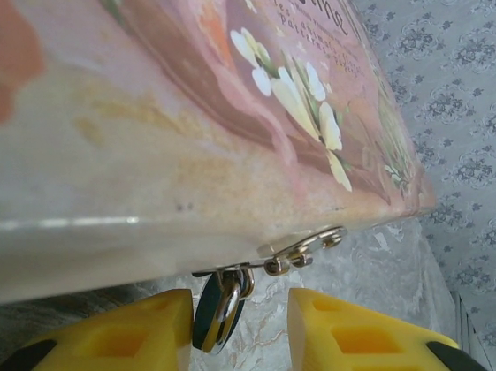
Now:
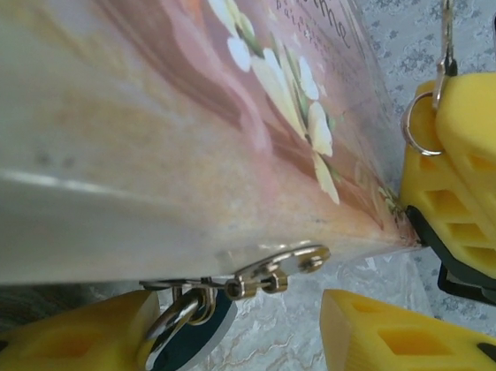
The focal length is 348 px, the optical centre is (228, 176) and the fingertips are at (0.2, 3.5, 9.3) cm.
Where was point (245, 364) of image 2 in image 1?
[272, 343]
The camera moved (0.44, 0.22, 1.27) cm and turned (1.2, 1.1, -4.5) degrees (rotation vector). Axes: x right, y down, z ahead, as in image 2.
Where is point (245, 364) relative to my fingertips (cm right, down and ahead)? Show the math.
Match in image 1: (272, 343)
Lens distortion: small
Without the rotation = (272, 343) rotated by (-1.2, -1.1, 4.5) degrees = (252, 354)
Disparity in y = 354 − 364 = -10 px
Pixels from centre = 354 − 176 = 178 px
Depth = (focal length × move down − pixels from centre × move ahead) ÷ disparity = (348 × 0.22 − 178 × 1.27) ÷ (-10) = (76.56 − 226.06) ÷ (-10) = -149.5 ÷ (-10) = 14.9 cm
Right of the camera = (x − centre x) × depth ÷ focal length = (245 − 228) × 14.9 ÷ 348 = 0.7 cm
Down from the camera = (y − centre y) × depth ÷ focal length = (364 − 176) × 14.9 ÷ 348 = 8.0 cm
From the fingertips = (right, down, depth) − fingertips = (0.7, 8.0, 14.9) − (0.2, 3.5, 9.3) = (0.5, 4.5, 5.6) cm
Between the fingers? no
